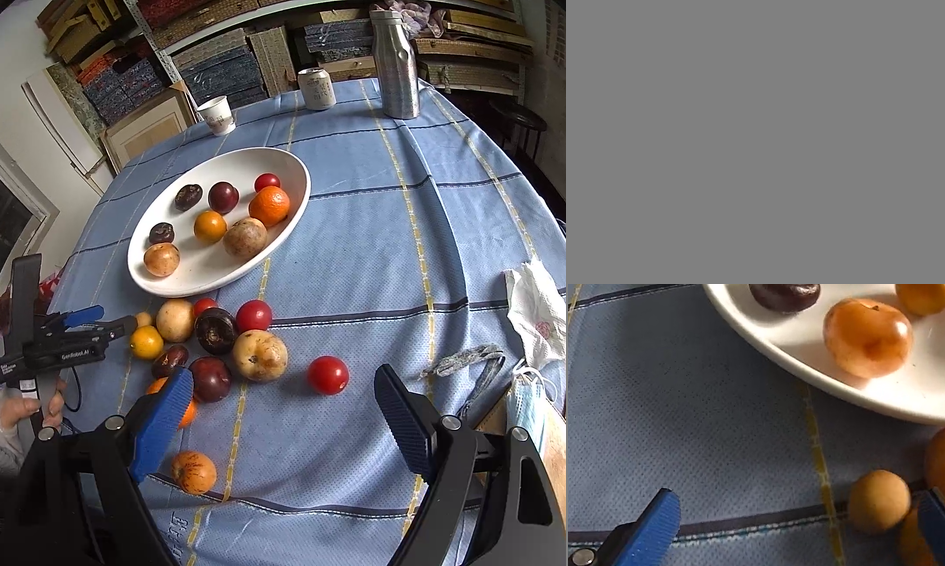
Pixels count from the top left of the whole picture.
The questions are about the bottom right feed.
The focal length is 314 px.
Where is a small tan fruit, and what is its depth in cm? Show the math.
Position in the image: (878, 501)
Endpoints: (851, 524), (903, 480)
Apparent size = sqrt((903 - 851)**2 + (524 - 480)**2) = 68 px
True size ~ 2.9 cm
Distance = focal length * true size / apparent size = 314 * 2.9 / 68 = 13.4 cm
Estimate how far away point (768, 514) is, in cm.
13.6
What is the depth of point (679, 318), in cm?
18.2
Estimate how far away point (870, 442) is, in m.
0.157
